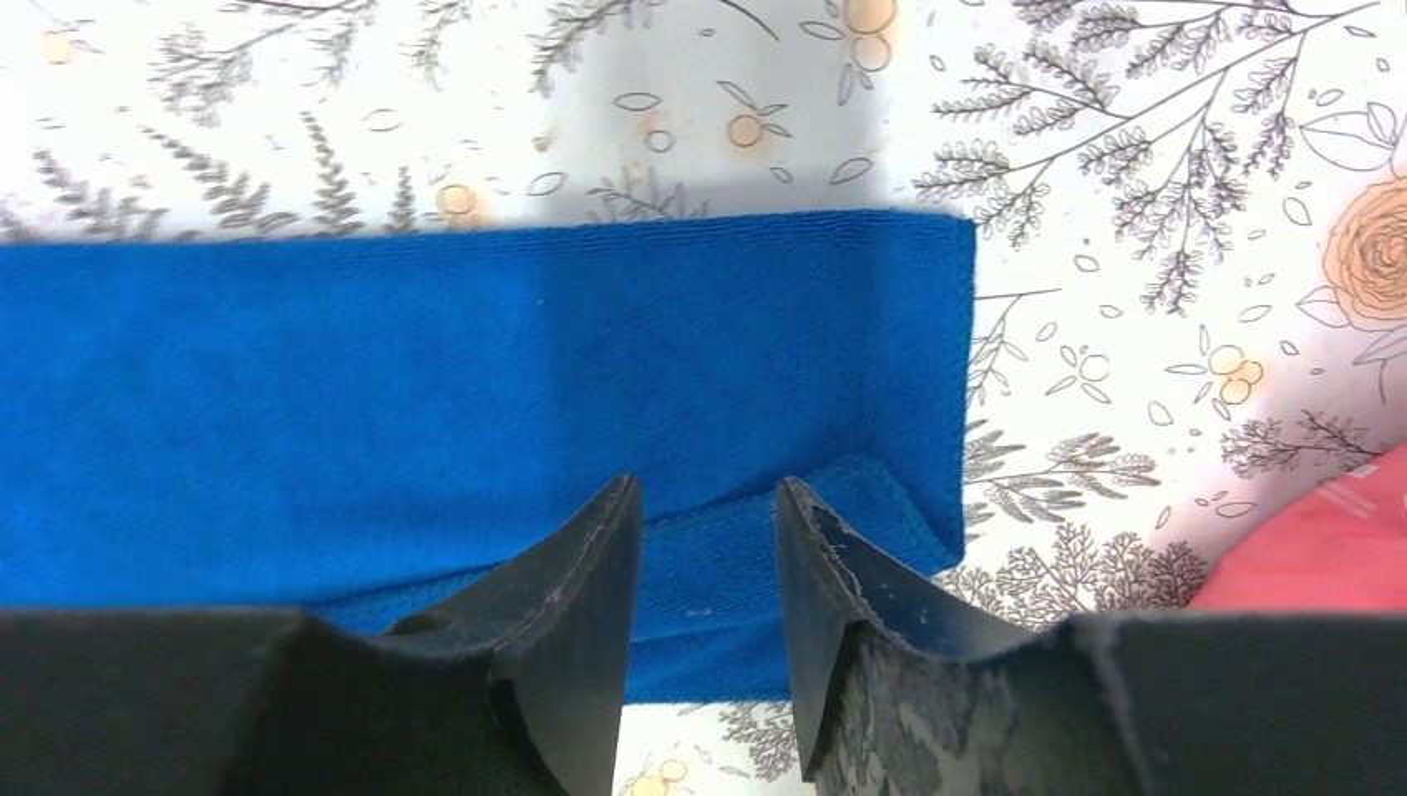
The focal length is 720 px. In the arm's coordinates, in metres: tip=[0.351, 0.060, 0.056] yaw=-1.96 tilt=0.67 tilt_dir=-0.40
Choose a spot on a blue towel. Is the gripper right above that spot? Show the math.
Blue towel: pixel (314, 418)
Where the gripper would land: (706, 429)
Offset right in the image ≈ -0.109 m
Offset up in the image ≈ 0.005 m
Image right, in the arm's axes = (cos(yaw), sin(yaw)) = (cos(-1.96), sin(-1.96)) = (-0.379, -0.925)
Image up, in the arm's axes = (-sin(yaw), cos(yaw)) = (0.925, -0.379)
Move = offset right × image right + offset up × image up = -0.109 × (-0.379, -0.925) + 0.005 × (0.925, -0.379) = (0.046, 0.099) m
Target = tip + move = (0.351, 0.060) + (0.046, 0.099) = (0.397, 0.159) m
Length of the move = √(0.046² + 0.099²) = 0.109 m
Lined up (within 0.02 m)? 0.109 ≥ 0.02, so no
